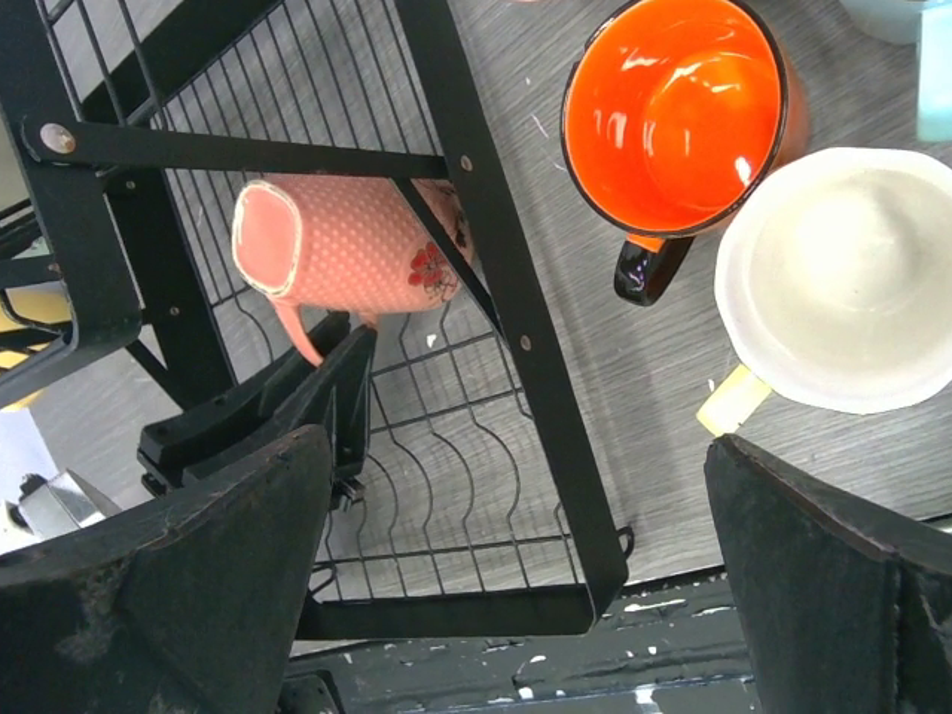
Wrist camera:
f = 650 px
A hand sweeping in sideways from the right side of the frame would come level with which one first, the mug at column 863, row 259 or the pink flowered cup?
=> The mug
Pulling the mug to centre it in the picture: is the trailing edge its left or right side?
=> Right
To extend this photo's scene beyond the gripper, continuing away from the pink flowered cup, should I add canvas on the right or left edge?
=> Right
